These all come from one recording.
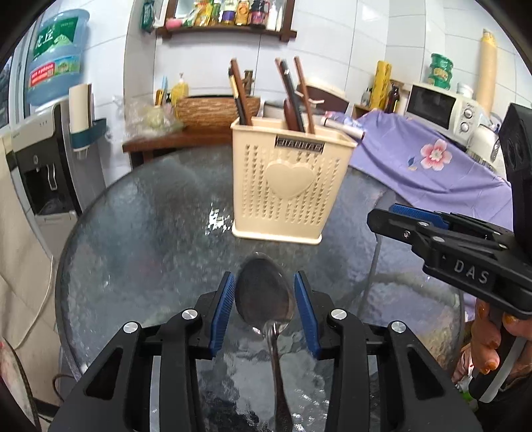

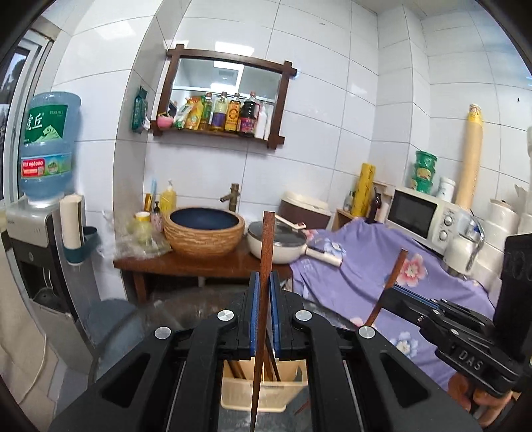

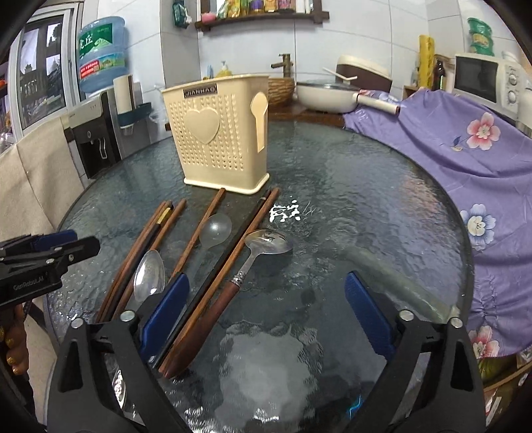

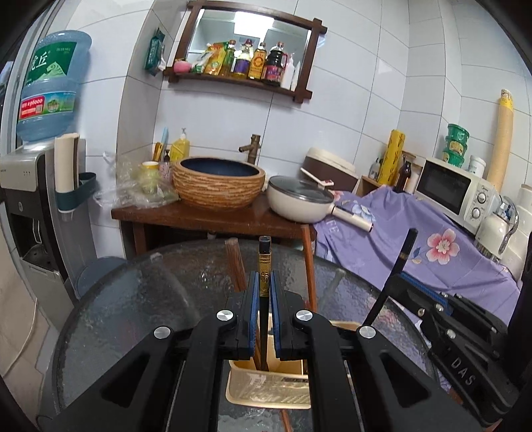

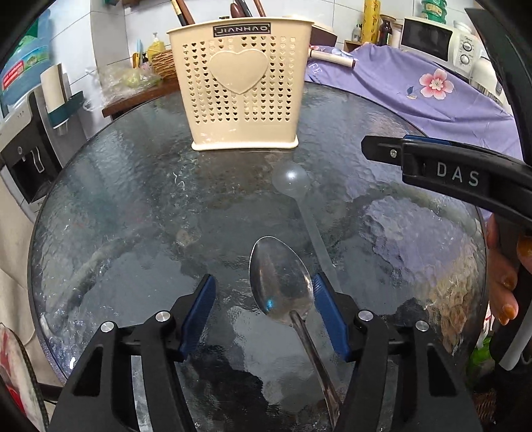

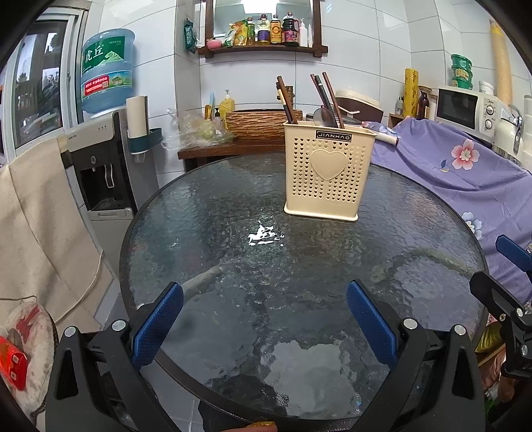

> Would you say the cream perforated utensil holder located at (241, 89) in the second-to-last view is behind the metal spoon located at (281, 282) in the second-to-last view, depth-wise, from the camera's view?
yes
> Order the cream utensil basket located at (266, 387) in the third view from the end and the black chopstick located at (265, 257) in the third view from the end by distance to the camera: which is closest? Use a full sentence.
The cream utensil basket located at (266, 387) in the third view from the end and the black chopstick located at (265, 257) in the third view from the end differ in depth, and the closer of them is the black chopstick.
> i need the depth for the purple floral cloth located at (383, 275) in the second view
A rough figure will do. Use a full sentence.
The range from the camera to the purple floral cloth located at (383, 275) in the second view is 851 millimetres.
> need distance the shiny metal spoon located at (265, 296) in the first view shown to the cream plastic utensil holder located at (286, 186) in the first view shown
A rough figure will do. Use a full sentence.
Measured point to point, the shiny metal spoon located at (265, 296) in the first view shown and the cream plastic utensil holder located at (286, 186) in the first view shown are 150 millimetres apart.
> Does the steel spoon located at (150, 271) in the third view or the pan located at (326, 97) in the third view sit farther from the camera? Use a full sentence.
Of the steel spoon located at (150, 271) in the third view and the pan located at (326, 97) in the third view, the more remote from the camera is the pan.
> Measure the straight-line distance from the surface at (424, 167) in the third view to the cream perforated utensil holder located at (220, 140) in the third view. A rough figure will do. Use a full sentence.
The distance separating the surface at (424, 167) in the third view and the cream perforated utensil holder located at (220, 140) in the third view is roughly 662 millimetres.
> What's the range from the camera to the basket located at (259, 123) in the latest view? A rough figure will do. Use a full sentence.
The distance from the camera to the basket located at (259, 123) in the latest view is 799 millimetres.
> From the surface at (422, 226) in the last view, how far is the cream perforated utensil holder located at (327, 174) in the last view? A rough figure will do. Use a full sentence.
The vector from the surface at (422, 226) in the last view to the cream perforated utensil holder located at (327, 174) in the last view has a length of 233 millimetres.
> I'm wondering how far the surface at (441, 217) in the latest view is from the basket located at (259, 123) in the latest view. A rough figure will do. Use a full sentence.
The vector from the basket located at (259, 123) in the latest view to the surface at (441, 217) in the latest view has a length of 753 millimetres.
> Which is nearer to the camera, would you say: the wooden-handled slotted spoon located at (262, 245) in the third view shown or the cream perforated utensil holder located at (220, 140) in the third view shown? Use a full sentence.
Between the wooden-handled slotted spoon located at (262, 245) in the third view shown and the cream perforated utensil holder located at (220, 140) in the third view shown, the lens is nearest to the wooden-handled slotted spoon.
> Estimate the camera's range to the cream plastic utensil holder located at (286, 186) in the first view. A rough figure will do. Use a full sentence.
The cream plastic utensil holder located at (286, 186) in the first view appears at a camera distance of 238 millimetres.
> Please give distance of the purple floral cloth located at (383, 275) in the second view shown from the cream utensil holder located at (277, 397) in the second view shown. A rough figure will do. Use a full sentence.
The straight-line distance between the purple floral cloth located at (383, 275) in the second view shown and the cream utensil holder located at (277, 397) in the second view shown is 811 millimetres.
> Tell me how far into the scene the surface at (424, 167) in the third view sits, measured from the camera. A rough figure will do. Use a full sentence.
The scene depth at the surface at (424, 167) in the third view is 525 millimetres.
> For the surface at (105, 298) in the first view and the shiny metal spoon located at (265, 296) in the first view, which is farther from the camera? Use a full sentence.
Checking the surface at (105, 298) in the first view against the shiny metal spoon located at (265, 296) in the first view, the farther from the camera turns out to be the surface at (105, 298) in the first view.
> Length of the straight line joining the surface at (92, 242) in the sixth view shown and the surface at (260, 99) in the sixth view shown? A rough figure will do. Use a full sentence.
The surface at (92, 242) in the sixth view shown and the surface at (260, 99) in the sixth view shown are 1257 millimetres apart.
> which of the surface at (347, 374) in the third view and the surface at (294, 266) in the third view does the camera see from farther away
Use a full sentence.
Given the surface at (347, 374) in the third view and the surface at (294, 266) in the third view, the farther one from the lens is the surface at (294, 266) in the third view.
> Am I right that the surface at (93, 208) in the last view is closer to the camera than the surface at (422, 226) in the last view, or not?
no
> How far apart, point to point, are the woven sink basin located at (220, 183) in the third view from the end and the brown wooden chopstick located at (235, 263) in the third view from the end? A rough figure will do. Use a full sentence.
The real-world distance between the woven sink basin located at (220, 183) in the third view from the end and the brown wooden chopstick located at (235, 263) in the third view from the end is approximately 534 millimetres.
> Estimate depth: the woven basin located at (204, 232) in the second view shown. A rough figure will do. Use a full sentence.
The picture puts the woven basin located at (204, 232) in the second view shown at a depth of 768 millimetres.
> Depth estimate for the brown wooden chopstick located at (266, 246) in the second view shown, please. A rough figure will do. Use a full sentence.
The depth of the brown wooden chopstick located at (266, 246) in the second view shown is 123 millimetres.
